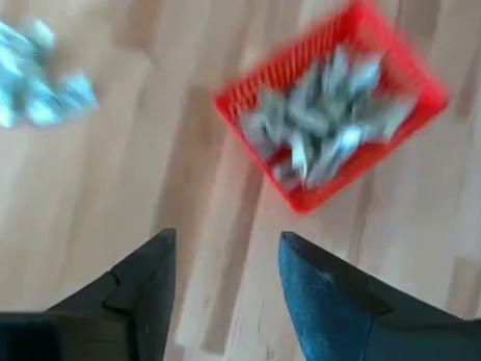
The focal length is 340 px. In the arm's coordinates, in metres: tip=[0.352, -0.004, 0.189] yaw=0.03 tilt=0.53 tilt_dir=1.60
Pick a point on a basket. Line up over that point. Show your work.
Basket: at (332, 120)
Going straight down, the gripper lands at: (214, 251)
Error right in the picture ≈ 0.099 m
Error up in the picture ≈ 0.108 m
Picture right, in the arm's axes = (cos(yaw), sin(yaw)) = (cos(0.03), sin(0.03)) = (1.000, 0.030)
Picture up, in the arm's axes = (-sin(yaw), cos(yaw)) = (-0.030, 1.000)
Move = error right * picture right + error up * picture up = 0.099 * (1.000, 0.030) + 0.108 * (-0.030, 1.000) = (0.096, 0.111) m
Target = tip + move = (0.352, -0.004) + (0.096, 0.111) = (0.448, 0.107) m
Length of the move = sqrt(0.096^2 + 0.111^2) = 0.147 m
Lined up before the move (within 0.02 m)? 0.147 >= 0.02, so no
